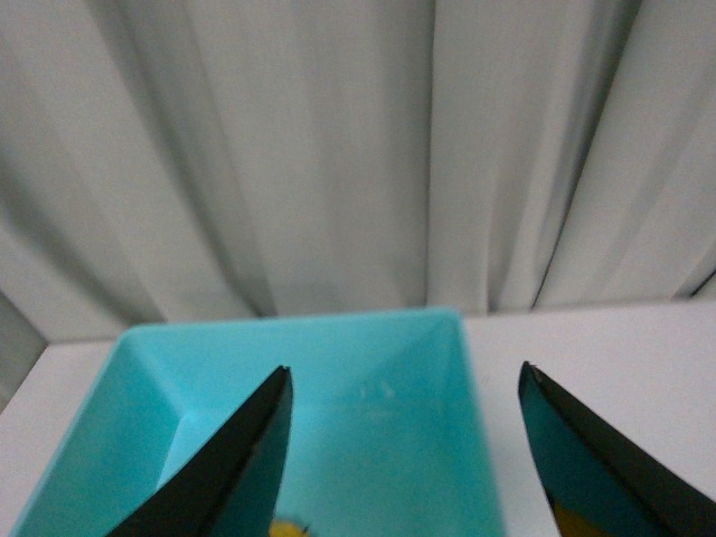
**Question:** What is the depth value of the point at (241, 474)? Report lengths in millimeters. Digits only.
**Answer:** 68

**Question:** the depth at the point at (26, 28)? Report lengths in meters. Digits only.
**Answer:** 0.228

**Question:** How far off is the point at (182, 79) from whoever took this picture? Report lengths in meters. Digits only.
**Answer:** 0.267

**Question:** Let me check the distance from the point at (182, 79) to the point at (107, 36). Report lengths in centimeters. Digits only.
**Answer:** 4.3

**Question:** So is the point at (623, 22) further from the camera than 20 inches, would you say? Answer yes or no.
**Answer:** No

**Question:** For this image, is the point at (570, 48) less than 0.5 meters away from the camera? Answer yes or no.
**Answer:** Yes

